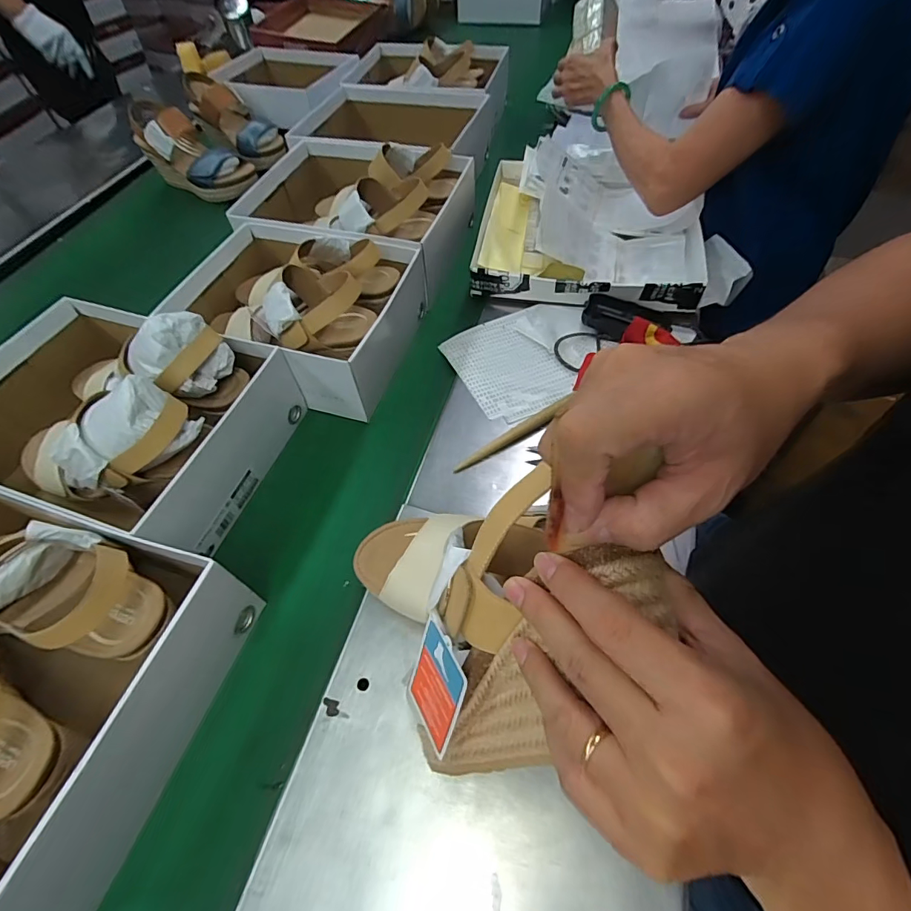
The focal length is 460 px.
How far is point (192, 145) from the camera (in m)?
0.81
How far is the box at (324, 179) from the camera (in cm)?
71.8
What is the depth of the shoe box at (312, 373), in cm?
60.1
